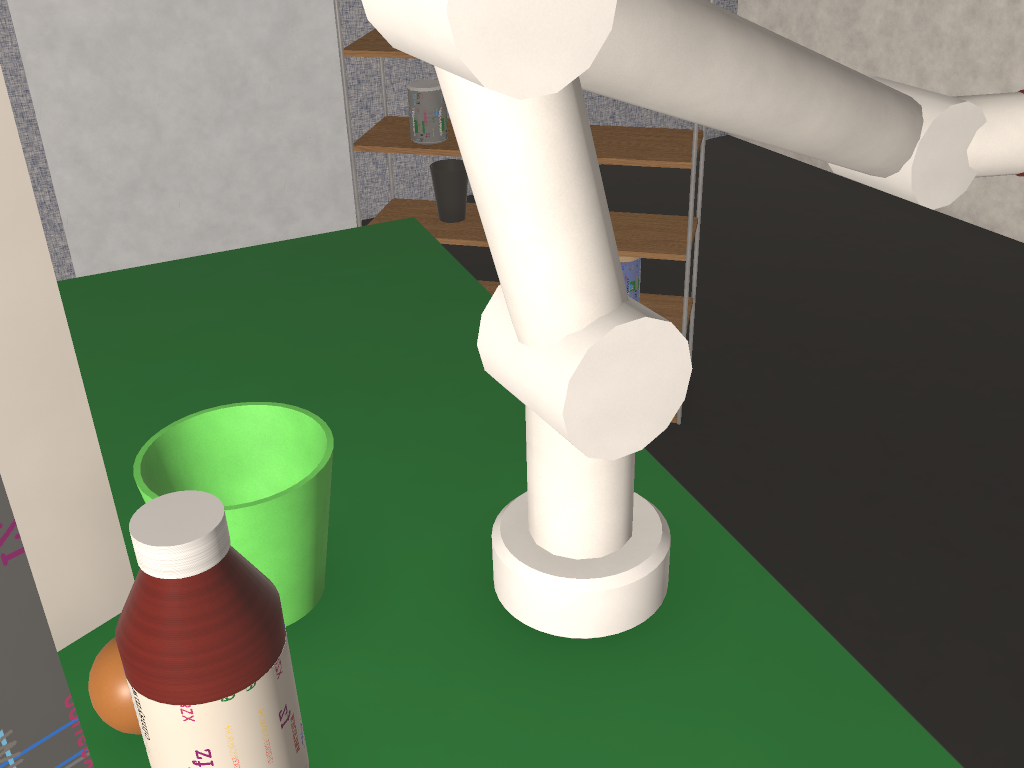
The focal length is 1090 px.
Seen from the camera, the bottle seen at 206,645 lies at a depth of 350 mm.
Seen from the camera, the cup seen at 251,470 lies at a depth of 535 mm.
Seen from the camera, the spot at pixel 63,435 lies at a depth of 464 mm.
